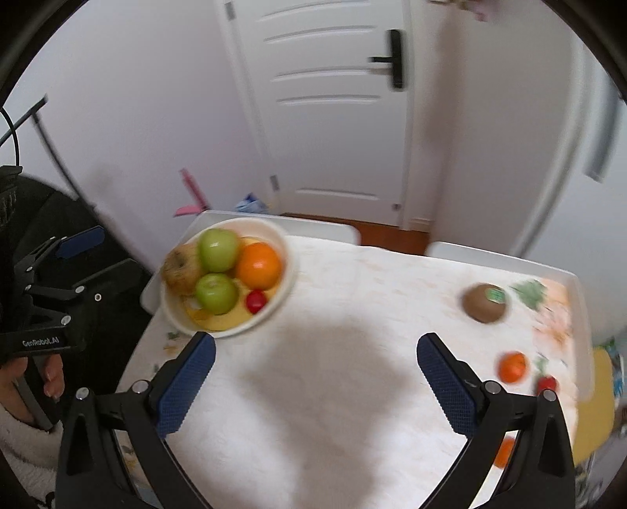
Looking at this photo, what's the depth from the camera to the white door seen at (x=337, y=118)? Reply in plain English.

Roughly 95.2 cm from the viewpoint.

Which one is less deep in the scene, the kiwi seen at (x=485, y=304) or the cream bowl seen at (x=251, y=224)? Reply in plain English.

The kiwi is closest.

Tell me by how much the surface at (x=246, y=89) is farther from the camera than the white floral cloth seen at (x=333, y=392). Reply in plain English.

It's 68.8 cm deeper.

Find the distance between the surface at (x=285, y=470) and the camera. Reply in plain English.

Roughly 17.5 cm from the viewpoint.

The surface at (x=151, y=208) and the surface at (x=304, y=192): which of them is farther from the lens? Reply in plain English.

The surface at (x=304, y=192) is more distant.

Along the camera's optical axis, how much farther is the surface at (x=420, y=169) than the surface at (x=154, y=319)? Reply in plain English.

About 71.9 cm.

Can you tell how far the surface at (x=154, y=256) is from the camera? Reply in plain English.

75.5 cm or so.

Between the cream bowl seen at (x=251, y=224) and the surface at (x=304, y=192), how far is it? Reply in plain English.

They're about 109.6 cm apart.

